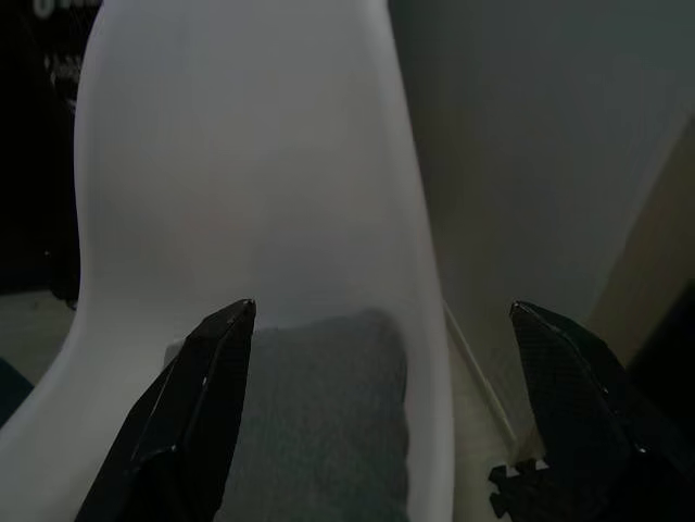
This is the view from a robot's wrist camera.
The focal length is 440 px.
**Question:** What depth does the camera see pixel (97, 135) at? Round it.
**Answer:** 17 inches

**Question:** Which would the camera see as farther away: pixel (84, 216) or pixel (564, 429)?
**Answer:** pixel (84, 216)

**Question:** What depth does the camera see pixel (37, 398) at? Round it.
**Answer:** 19 inches

**Question:** Estimate how far pixel (36, 19) lies from pixel (196, 421) in the physical scene. Round it.
**Answer:** 28 inches

**Question:** whats closer to the camera pixel (36, 19) or pixel (320, 486)
**Answer:** pixel (320, 486)

